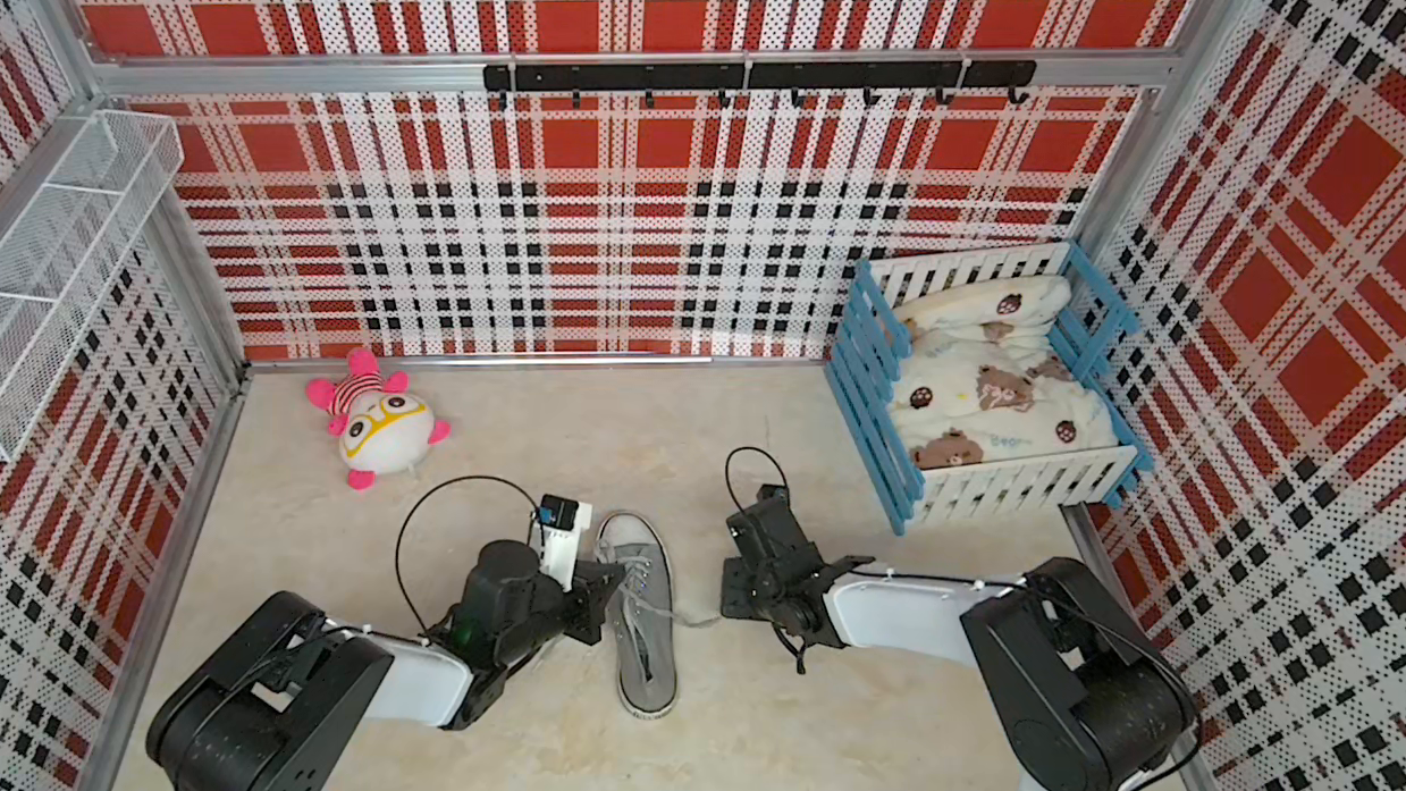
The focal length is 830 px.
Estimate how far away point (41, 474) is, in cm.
85.3
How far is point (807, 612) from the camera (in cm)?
72.1
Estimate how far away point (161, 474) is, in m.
1.099
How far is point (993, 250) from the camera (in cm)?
111.2
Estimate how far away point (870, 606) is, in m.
0.657
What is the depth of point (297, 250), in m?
1.151
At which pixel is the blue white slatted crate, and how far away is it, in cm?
(971, 384), 105.8 cm
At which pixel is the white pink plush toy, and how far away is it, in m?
(382, 425), 1.065 m
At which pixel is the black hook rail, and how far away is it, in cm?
(944, 77), 90.2 cm
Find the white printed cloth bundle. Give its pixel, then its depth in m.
(975, 378), 1.064 m
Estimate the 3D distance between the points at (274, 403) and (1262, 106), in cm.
122.1
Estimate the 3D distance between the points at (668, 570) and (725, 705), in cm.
16.6
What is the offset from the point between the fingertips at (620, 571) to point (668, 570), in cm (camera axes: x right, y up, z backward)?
6.0, -0.9, -6.6
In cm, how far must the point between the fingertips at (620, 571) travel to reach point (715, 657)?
15.3
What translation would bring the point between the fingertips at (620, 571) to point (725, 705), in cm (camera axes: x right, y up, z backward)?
11.5, -14.4, 1.2
